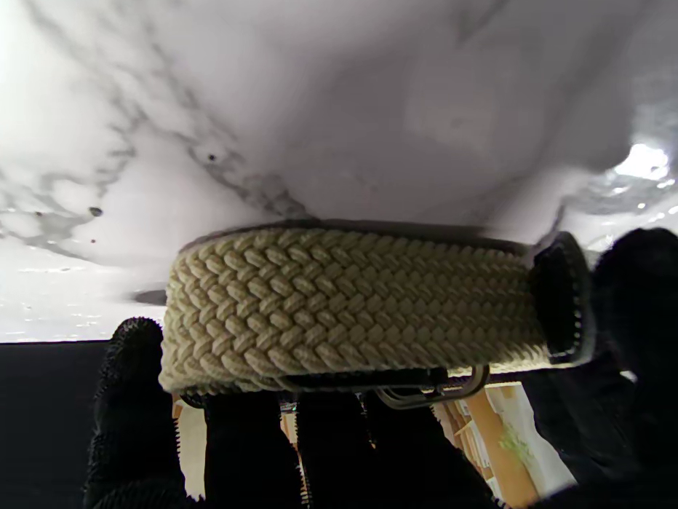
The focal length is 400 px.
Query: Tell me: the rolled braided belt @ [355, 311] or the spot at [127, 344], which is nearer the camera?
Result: The rolled braided belt @ [355, 311] is the nearer one.
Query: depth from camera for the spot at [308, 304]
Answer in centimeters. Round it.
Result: Approximately 7 centimeters.
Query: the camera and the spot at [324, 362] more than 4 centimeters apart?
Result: yes
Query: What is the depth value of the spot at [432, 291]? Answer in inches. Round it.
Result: That's 3 inches.
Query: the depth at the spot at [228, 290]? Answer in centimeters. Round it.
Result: Maybe 8 centimeters.
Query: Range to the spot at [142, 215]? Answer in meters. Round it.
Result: Around 0.08 meters.
